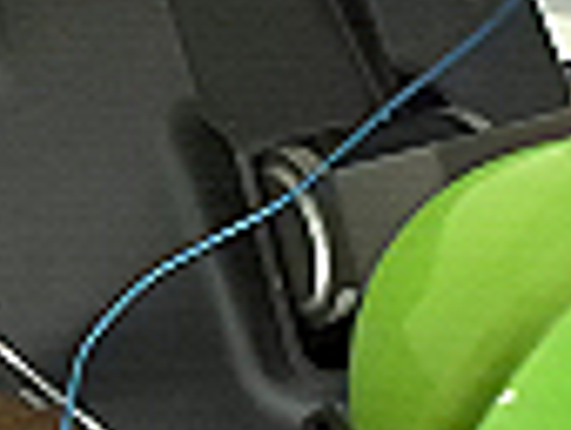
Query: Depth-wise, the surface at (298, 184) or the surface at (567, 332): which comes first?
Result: the surface at (567, 332)
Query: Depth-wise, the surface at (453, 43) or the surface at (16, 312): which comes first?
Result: the surface at (16, 312)
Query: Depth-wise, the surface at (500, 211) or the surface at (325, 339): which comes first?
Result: the surface at (500, 211)
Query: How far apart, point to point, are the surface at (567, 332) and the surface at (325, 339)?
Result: It comes to 26.8 cm.
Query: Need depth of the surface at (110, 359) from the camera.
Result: About 39.6 cm.
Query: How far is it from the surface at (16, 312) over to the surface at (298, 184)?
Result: ~19.5 cm
